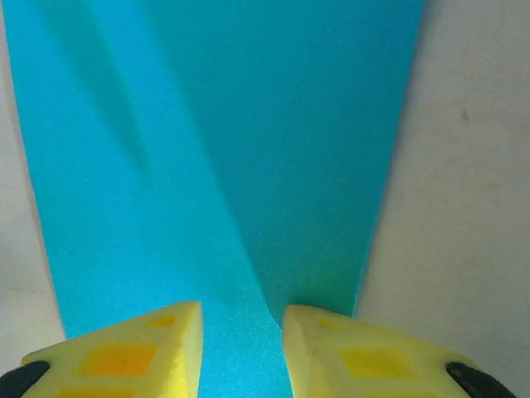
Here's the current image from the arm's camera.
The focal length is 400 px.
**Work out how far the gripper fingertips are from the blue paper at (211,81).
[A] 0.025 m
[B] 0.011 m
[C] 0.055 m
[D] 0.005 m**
[C] 0.055 m

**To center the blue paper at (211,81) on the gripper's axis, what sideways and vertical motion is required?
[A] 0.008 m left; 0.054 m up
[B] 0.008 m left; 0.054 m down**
[A] 0.008 m left; 0.054 m up

